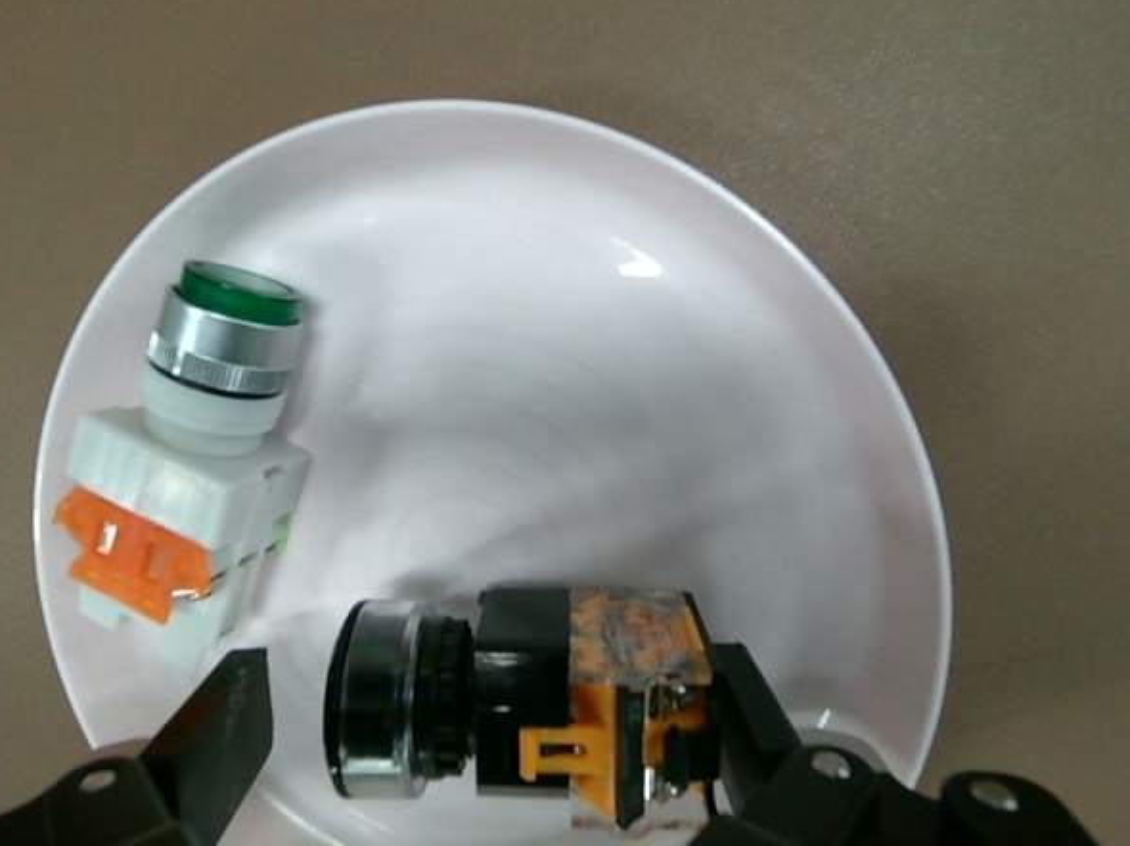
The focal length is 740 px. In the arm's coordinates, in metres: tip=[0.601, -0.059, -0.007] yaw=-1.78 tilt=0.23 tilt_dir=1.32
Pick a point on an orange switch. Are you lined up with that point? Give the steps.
Orange switch: at (512, 695)
Spot straight below the gripper: (488, 659)
Error right in the picture ≈ 0.015 m
Error up in the picture ≈ 0.010 m, ignoring height (the point only appears below the landing spot because of the viewpoint)
Picture right, in the arm's axes = (cos(yaw), sin(yaw)) = (cos(-1.78), sin(-1.78)) = (-0.208, -0.978)
Picture up, in the arm's axes = (-sin(yaw), cos(yaw)) = (0.978, -0.208)
Move = error right · picture right + error up · picture up = 0.015 · (-0.208, -0.978) + 0.010 · (0.978, -0.208) = (0.007, -0.017) m
Target = tip + move = (0.601, -0.059) + (0.007, -0.017) = (0.608, -0.076) m
Distance to move = √(0.007² + (-0.017)²) = 0.018 m
Lined up (within 0.02 m)? 0.018 < 0.02, so yes
